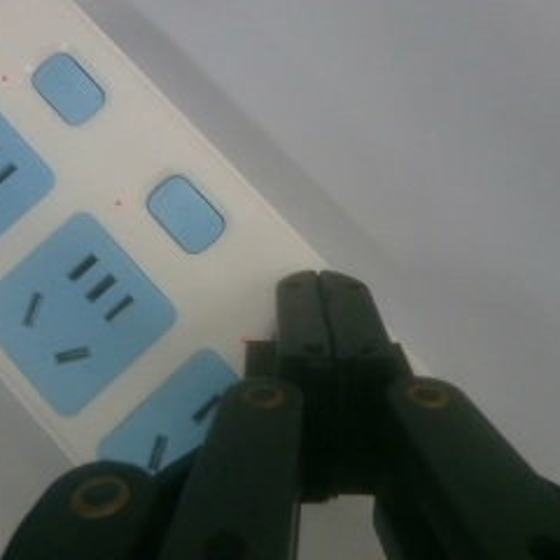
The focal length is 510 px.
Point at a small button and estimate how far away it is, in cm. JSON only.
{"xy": [187, 213], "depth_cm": 11.5}
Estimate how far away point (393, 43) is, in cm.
14.9
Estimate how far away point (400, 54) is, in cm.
14.9
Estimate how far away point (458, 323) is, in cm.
14.0
